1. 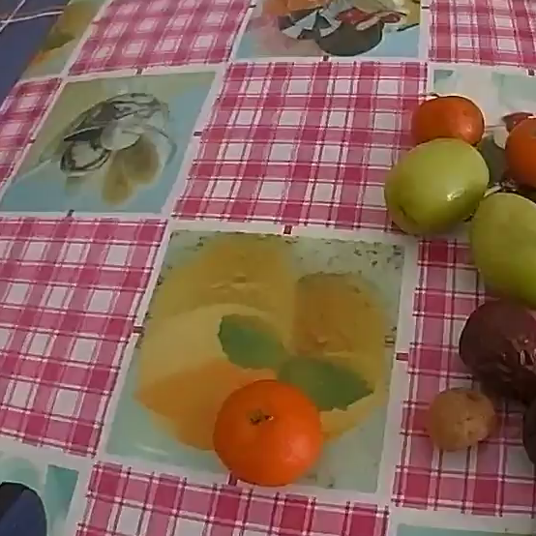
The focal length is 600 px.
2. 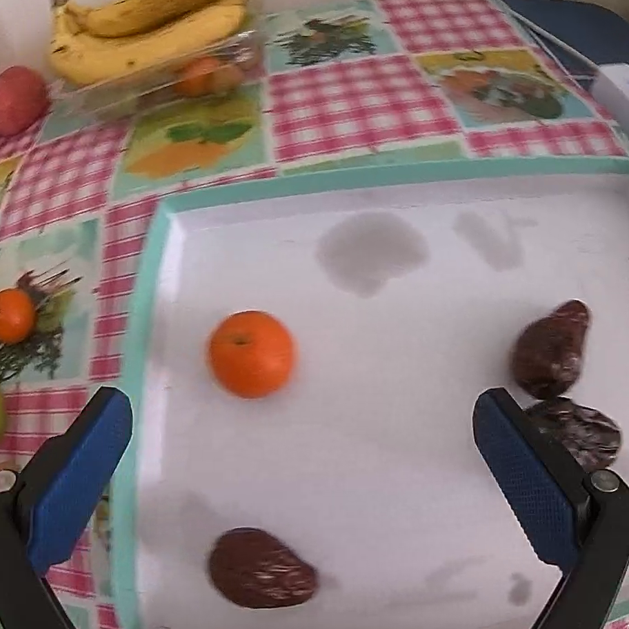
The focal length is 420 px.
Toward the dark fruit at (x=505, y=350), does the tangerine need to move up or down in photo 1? up
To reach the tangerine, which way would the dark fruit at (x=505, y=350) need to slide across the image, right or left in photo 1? left
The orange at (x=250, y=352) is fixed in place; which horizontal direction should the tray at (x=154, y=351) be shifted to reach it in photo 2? right
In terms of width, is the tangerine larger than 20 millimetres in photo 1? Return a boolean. true
